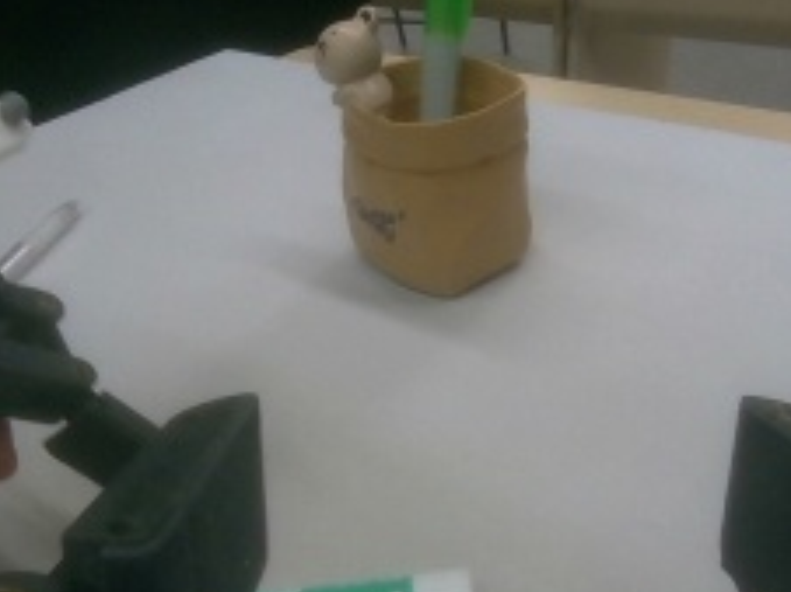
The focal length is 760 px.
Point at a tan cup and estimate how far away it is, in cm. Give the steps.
Pixel: (435, 173)
Endpoints: (344, 178), (523, 178)
Apparent size = 523 - 344 = 179 px
Actual size ≈ 7.4 cm
Depth = focal length * actual size / apparent size = 760 * 7.4 / 179 = 31.4 cm
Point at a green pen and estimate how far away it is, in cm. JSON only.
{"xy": [439, 64], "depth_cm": 30.4}
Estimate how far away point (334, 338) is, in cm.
31.3
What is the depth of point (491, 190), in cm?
29.9
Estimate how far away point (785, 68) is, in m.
1.547
